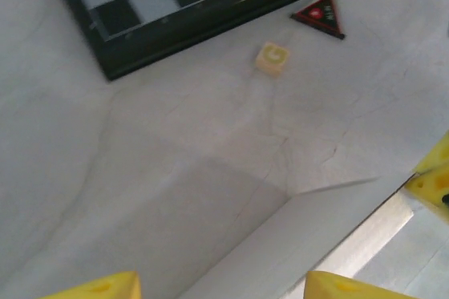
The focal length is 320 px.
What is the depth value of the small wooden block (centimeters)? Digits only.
34.6

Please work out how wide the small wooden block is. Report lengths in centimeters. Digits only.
3.0

